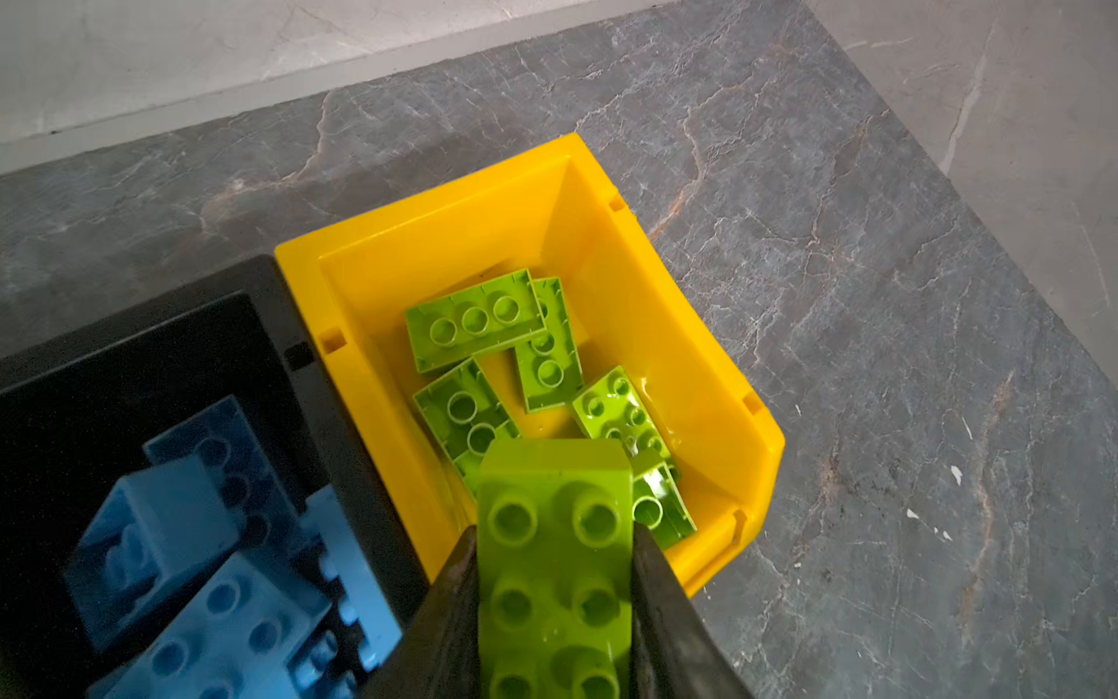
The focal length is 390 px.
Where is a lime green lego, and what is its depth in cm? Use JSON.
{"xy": [556, 486], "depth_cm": 7.8}
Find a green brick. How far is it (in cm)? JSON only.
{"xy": [549, 365], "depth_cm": 20.0}
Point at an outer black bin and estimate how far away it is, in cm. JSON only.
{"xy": [114, 382], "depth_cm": 11.8}
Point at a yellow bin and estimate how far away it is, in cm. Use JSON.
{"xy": [541, 214], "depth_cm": 18.3}
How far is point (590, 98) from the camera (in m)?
0.28
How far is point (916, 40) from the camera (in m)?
0.36
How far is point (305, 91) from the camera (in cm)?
23.8
